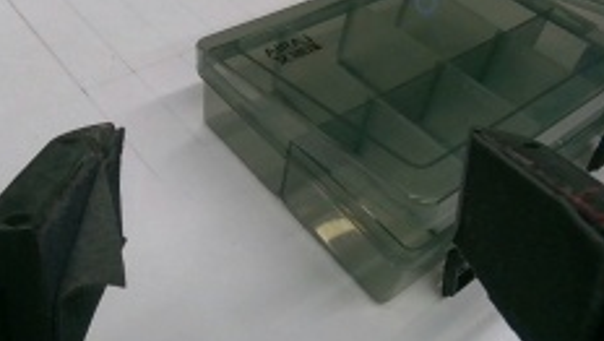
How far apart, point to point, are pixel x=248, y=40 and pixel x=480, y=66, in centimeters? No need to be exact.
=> Roughly 13 centimeters
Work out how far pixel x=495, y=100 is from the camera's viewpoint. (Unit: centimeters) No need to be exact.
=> Roughly 26 centimeters
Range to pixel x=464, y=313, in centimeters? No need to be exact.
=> Roughly 24 centimeters
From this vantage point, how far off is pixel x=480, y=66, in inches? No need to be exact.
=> Roughly 12 inches
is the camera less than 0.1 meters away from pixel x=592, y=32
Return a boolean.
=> False
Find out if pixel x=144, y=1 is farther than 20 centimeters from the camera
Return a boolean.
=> True
